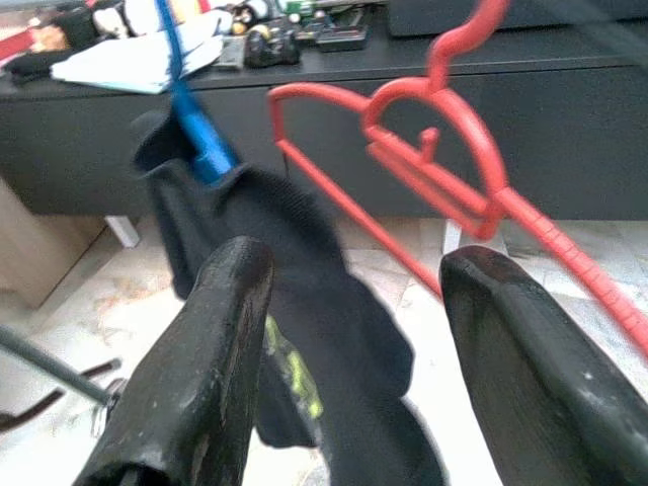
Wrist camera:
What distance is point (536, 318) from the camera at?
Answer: 0.066 meters
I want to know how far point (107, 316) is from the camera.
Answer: 1.101 meters
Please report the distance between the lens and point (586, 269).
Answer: 0.157 meters
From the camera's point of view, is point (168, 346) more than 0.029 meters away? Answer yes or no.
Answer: Yes
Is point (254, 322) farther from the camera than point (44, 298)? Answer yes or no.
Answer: No
